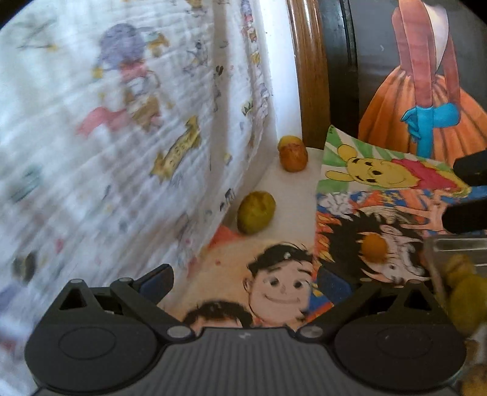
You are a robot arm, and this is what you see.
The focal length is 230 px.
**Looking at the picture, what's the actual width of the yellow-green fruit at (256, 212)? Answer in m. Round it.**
0.05 m

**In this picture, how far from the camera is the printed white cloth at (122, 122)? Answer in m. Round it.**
0.12 m

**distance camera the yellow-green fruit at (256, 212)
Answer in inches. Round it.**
12 in

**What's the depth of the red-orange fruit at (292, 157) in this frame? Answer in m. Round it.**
0.46 m

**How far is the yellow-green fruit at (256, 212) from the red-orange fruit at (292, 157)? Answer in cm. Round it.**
20 cm

